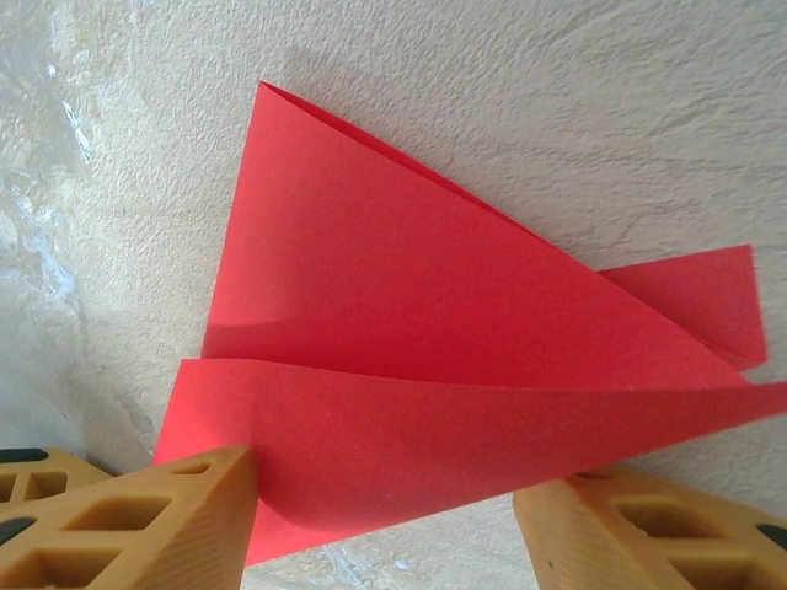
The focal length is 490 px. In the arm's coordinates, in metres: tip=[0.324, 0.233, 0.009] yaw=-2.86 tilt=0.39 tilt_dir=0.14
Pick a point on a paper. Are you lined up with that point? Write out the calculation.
Paper: at (438, 363)
Spot straight below the gripper: (394, 466)
Error right in the picture ≈ 0.008 m
Error up in the picture ≈ 0.025 m
Picture right, in the arm's axes = (cos(yaw), sin(yaw)) = (cos(-2.86), sin(-2.86)) = (-0.961, -0.278)
Picture up, in the arm's axes = (-sin(yaw), cos(yaw)) = (0.278, -0.961)
Move = error right × picture right + error up × picture up = 0.008 × (-0.961, -0.278) + 0.025 × (0.278, -0.961) = (-0.001, -0.026) m
Goal = tip + move = (0.324, 0.233) + (-0.001, -0.026) = (0.323, 0.207) m
Length of the move = √((-0.001)² + (-0.026)²) = 0.026 m
Lined up (within 0.02 m)? 0.026 ≥ 0.02, so no
